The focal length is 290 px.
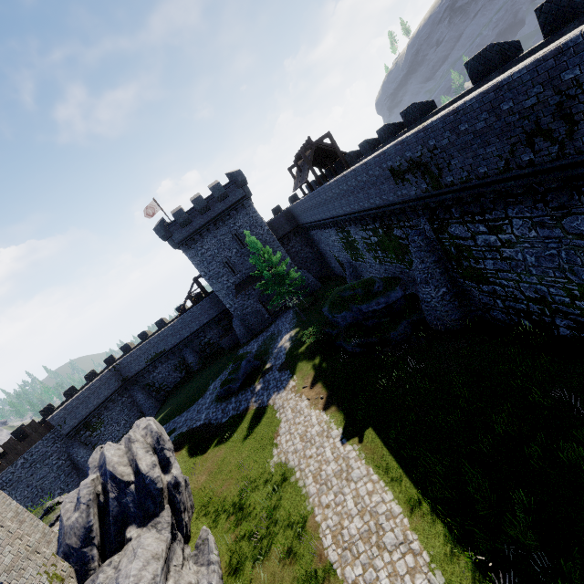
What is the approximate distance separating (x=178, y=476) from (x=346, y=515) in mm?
7806

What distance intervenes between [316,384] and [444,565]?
39.0 ft

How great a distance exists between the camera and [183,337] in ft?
127

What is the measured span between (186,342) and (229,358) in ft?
28.4

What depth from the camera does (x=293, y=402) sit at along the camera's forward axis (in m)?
19.3

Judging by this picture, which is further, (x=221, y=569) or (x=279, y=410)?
(x=279, y=410)

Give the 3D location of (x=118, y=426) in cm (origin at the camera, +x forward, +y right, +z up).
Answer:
(3669, -2184, -1691)

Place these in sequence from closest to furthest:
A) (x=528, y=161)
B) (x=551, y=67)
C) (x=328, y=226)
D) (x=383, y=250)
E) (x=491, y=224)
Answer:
(x=551, y=67) → (x=528, y=161) → (x=491, y=224) → (x=383, y=250) → (x=328, y=226)

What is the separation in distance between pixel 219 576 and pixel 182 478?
4443 millimetres

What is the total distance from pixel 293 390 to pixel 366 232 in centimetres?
1278

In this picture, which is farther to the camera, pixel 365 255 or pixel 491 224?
pixel 365 255

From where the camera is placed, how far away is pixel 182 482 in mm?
13883

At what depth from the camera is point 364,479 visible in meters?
11.9

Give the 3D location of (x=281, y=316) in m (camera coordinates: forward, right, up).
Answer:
(36.78, -1.32, -3.05)

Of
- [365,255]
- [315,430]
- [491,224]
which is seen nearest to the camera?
[491,224]

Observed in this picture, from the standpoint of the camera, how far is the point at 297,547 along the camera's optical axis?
36.2 ft

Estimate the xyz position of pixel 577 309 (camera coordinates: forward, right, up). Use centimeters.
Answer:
(1034, 1010, -63)

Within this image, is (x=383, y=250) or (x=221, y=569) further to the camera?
(x=383, y=250)

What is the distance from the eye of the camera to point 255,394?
76.4 ft

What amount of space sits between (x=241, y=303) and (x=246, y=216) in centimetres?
1053

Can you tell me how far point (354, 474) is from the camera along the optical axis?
12.3m

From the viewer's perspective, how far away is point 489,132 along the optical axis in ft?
27.9

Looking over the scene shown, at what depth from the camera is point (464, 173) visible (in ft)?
33.5
